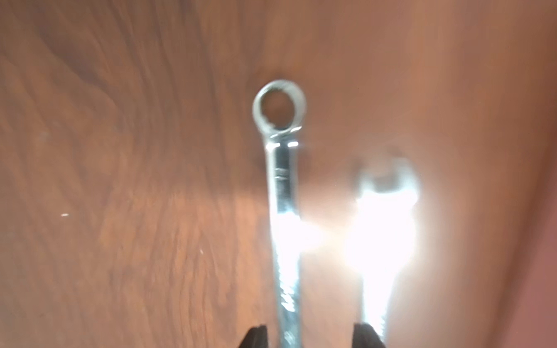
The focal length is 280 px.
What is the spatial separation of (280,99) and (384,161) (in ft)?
0.188

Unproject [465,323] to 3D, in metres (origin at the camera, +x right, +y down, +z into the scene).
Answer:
(0.111, 0.083, 0.152)

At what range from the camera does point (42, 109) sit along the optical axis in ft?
0.487

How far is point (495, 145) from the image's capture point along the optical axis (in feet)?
0.398

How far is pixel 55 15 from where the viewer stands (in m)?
0.134

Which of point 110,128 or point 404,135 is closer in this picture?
point 404,135

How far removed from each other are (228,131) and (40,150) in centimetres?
9.6

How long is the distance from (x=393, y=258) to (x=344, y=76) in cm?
9.3

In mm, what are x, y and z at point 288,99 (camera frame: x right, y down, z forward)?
(5, -32, 129)

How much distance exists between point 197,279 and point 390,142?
0.417 ft

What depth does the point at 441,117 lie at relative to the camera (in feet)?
0.399

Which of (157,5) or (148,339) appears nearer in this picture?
(157,5)

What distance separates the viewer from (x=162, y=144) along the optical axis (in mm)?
145

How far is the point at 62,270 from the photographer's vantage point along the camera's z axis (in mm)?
176

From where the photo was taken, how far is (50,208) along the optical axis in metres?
0.165

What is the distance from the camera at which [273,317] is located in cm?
16.7

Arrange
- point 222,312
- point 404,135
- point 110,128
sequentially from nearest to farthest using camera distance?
point 404,135, point 110,128, point 222,312
